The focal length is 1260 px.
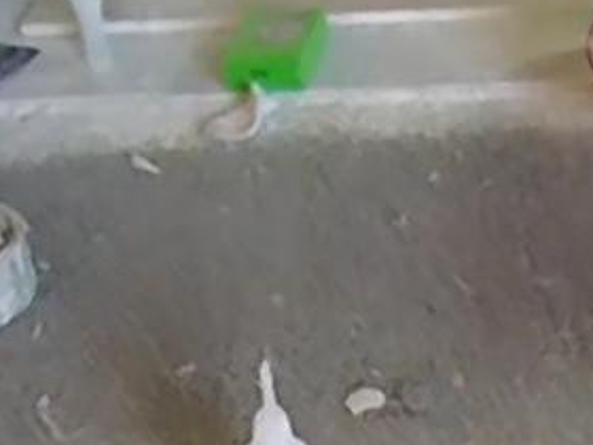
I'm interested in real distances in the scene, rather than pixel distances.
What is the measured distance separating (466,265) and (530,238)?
48 mm

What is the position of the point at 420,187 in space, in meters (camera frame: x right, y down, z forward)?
(0.081, -0.023, 0.828)

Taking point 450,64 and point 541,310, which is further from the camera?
point 450,64

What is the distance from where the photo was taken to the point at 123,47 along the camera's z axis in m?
0.987

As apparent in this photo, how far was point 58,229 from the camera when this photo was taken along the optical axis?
0.819m

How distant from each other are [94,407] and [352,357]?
142 millimetres

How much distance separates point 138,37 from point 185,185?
19.5 centimetres

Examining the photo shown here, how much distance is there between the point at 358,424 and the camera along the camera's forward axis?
644mm

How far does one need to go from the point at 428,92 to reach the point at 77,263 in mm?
300

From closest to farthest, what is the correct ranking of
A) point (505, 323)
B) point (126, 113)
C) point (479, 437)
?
point (479, 437), point (505, 323), point (126, 113)

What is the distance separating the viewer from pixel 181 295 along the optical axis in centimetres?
73.6

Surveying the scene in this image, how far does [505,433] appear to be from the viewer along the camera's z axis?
62.9 centimetres

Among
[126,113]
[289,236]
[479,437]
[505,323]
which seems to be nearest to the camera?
[479,437]

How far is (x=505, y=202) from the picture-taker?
807mm

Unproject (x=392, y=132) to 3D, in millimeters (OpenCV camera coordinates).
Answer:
(68, -63, 890)

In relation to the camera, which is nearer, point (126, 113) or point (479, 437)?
point (479, 437)

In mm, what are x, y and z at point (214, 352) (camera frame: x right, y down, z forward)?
(-45, 72, 694)

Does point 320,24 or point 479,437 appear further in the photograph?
point 320,24

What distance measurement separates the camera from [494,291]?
732 millimetres

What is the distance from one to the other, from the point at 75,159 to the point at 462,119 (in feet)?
0.902

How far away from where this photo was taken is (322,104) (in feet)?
3.010

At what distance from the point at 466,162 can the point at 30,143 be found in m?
0.311

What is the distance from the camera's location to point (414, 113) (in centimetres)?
90.9
